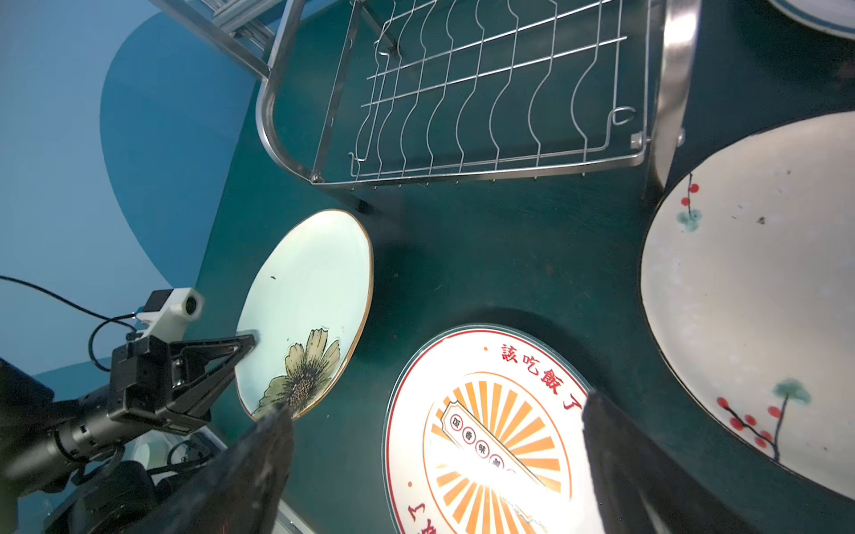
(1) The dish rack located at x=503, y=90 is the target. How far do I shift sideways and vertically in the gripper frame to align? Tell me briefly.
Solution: You'd move 7.7 centimeters right and 8.7 centimeters up.
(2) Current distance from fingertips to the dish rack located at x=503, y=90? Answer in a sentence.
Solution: Distance from the claw tips to the dish rack located at x=503, y=90 is estimated at 31.4 centimeters.
